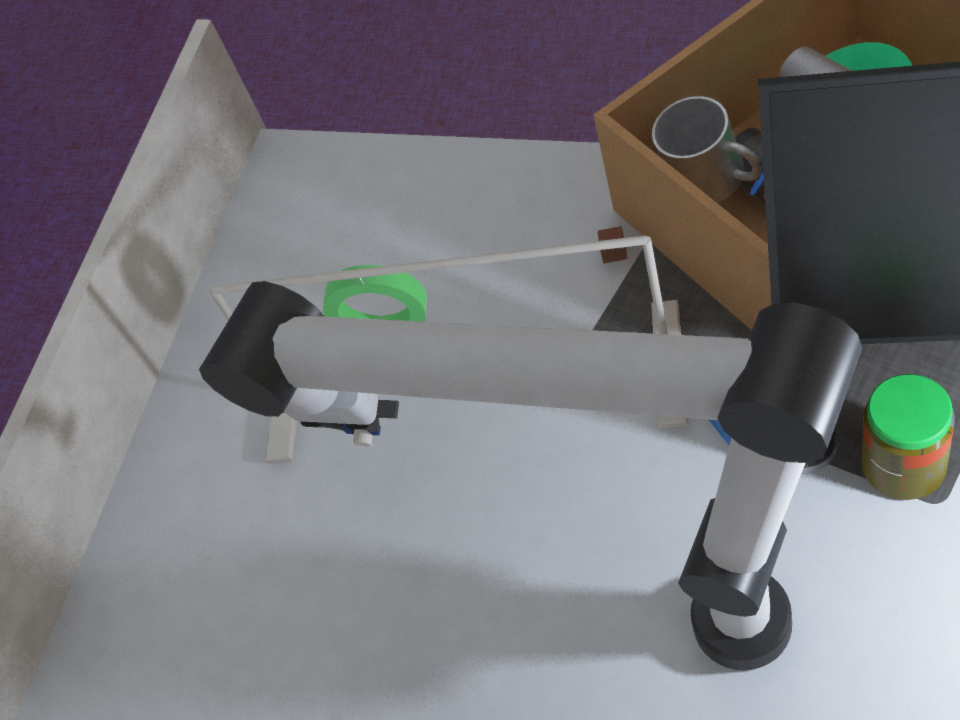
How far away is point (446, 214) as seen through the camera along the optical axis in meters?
1.658

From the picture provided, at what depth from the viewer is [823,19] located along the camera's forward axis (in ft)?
5.232

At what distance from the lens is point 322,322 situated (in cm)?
100.1

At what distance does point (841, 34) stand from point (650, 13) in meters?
1.042

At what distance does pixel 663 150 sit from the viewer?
1457mm

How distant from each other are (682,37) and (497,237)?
113.5 cm

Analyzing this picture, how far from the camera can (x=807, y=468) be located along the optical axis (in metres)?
1.356

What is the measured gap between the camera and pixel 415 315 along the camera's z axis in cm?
139.7

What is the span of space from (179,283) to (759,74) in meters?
0.750

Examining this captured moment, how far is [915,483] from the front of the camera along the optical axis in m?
1.293

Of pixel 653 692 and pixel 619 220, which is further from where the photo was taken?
pixel 619 220

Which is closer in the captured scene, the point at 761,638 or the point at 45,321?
the point at 761,638

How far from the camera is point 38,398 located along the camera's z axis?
4.595 ft

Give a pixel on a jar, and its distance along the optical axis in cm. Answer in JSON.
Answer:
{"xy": [907, 436], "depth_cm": 123.7}

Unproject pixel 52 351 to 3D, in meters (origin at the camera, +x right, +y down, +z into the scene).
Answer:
(-0.458, -0.009, 1.426)

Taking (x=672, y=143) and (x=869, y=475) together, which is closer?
(x=869, y=475)

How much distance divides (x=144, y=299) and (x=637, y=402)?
0.852 metres

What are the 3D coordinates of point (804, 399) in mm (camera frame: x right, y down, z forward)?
(203, 25, 833)

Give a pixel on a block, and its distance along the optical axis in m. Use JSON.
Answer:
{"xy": [613, 253], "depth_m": 1.549}
